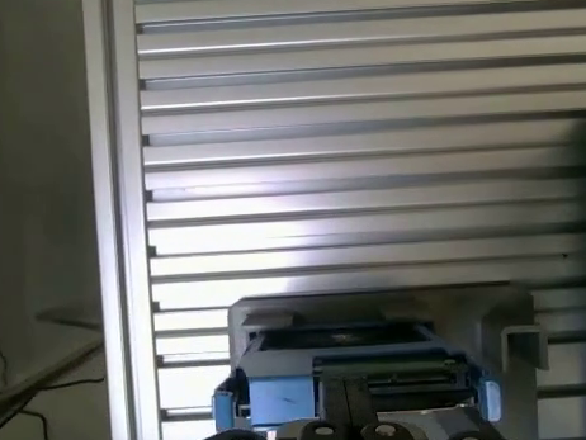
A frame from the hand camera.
**What distance separates point (x=330, y=193) from the camera (cm)? Number only.**
35.7

**Estimate depth: point (x=104, y=291). Report lengths in cm. Number only.**
36.2

**Is it point (x=260, y=247) or point (x=282, y=327) that's farther from the camera?**
point (x=260, y=247)

**So how far away from us is point (x=226, y=346) in this picture (cm)? Number only.**
35.8

